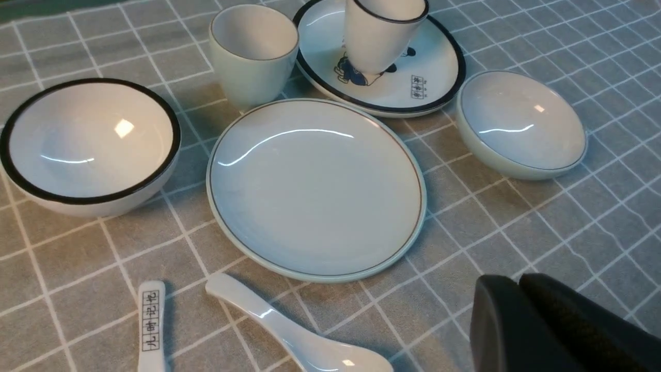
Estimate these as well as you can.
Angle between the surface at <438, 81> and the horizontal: 24°
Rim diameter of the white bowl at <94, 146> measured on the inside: 0.103m
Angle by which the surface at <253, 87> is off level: 77°
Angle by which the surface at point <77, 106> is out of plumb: 42°
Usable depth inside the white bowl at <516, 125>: 0.041m
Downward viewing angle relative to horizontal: 54°
